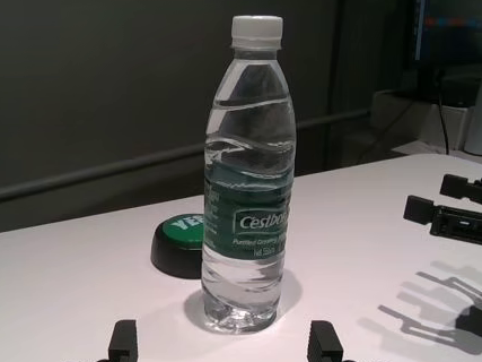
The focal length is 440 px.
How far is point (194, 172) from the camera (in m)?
1.168
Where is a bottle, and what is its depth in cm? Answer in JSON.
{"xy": [248, 180], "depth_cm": 29.7}
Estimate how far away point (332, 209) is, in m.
0.572
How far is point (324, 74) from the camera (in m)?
1.264
